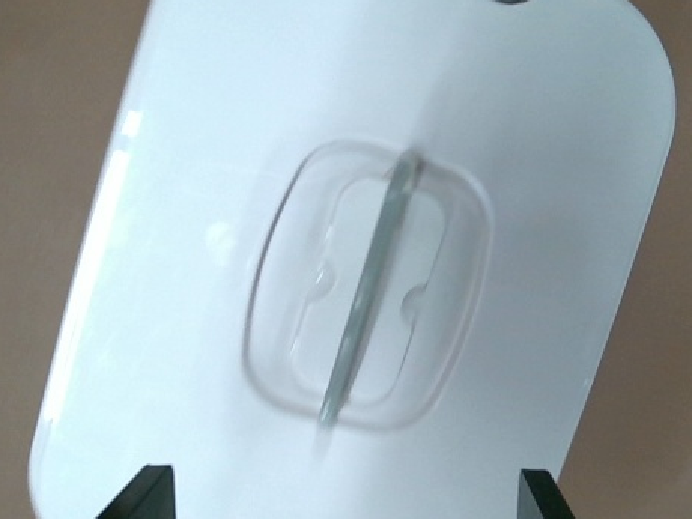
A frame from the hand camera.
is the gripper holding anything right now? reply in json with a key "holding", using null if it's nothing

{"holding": null}

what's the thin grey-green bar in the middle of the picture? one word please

handle

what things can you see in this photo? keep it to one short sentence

a white lid with a grey-green handle on a brown surface, plus two dark gripper fingertips at the bottom edge.

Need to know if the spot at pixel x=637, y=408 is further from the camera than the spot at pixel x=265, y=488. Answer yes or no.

yes

